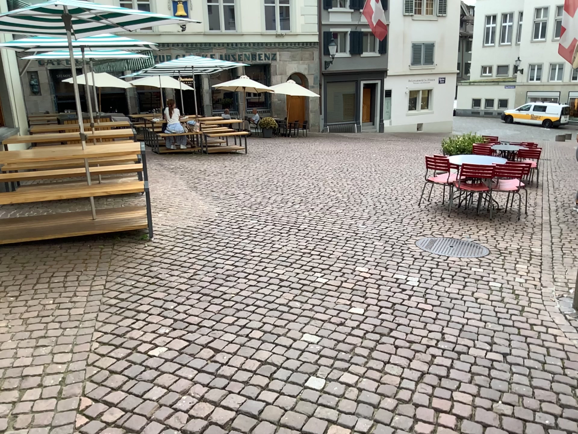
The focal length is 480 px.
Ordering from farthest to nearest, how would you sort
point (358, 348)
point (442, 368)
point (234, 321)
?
1. point (234, 321)
2. point (358, 348)
3. point (442, 368)

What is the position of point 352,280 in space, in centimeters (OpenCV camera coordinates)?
(56, 52, 394)

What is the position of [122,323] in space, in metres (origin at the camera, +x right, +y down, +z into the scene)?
(-1.05, 0.69, 3.11)

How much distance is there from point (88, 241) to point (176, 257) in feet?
3.60

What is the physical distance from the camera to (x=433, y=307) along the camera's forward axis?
137 inches

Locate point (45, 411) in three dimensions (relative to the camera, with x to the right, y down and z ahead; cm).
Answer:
(-113, 92, 226)

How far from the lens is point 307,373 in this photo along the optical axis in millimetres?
2570

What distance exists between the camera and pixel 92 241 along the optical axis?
15.7 feet

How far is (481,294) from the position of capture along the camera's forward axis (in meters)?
3.77

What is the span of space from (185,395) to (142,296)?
1.32 m

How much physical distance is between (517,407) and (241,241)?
297cm

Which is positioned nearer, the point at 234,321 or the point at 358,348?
the point at 358,348

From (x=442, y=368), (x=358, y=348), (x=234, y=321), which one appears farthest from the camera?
(x=234, y=321)

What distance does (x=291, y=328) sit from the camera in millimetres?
3076

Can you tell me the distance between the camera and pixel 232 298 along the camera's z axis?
351 cm

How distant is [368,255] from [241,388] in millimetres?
2435

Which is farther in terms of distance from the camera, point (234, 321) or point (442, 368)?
point (234, 321)

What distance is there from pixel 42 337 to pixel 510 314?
3.13 meters

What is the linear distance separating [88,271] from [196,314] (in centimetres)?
132

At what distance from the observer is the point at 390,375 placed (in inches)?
101

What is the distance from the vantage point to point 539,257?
15.4ft

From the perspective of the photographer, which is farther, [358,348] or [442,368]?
[358,348]

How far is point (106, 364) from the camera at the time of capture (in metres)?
2.65
